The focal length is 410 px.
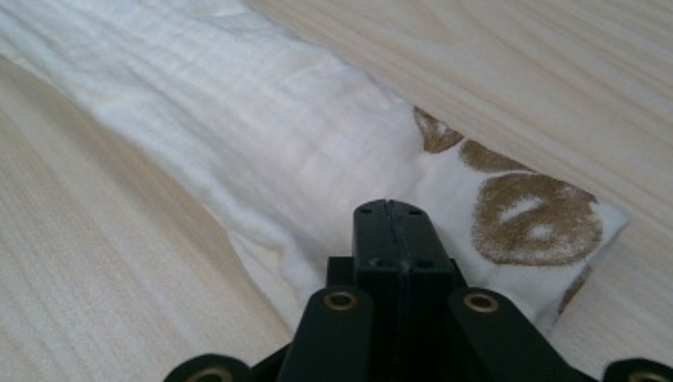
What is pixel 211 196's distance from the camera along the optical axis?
0.349 ft

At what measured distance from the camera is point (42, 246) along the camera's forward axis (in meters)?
0.126

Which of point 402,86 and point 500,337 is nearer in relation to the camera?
point 500,337

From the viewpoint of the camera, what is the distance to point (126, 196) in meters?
0.132

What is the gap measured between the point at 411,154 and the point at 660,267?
75mm

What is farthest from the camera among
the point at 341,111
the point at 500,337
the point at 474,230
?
the point at 341,111

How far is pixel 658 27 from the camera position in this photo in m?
0.146

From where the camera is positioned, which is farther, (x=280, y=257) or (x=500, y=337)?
(x=280, y=257)

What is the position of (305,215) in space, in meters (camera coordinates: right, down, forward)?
(-0.008, 0.006, 0.102)

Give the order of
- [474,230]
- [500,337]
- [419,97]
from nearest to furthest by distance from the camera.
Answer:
[500,337], [474,230], [419,97]

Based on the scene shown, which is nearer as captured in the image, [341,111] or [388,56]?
[341,111]

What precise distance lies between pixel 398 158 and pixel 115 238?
8.8 centimetres

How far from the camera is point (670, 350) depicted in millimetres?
100

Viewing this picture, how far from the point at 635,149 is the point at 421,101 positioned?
6.8 centimetres

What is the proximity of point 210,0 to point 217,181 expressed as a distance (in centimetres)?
9.3

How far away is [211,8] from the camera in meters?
0.161

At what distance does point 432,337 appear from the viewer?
0.245ft

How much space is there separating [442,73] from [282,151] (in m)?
0.067

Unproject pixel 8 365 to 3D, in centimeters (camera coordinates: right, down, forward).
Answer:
(-8.8, 4.7, 11.1)

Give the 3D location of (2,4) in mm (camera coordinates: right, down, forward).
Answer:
(-135, -75, 171)

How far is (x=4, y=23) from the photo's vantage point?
163 mm

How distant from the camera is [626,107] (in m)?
0.132
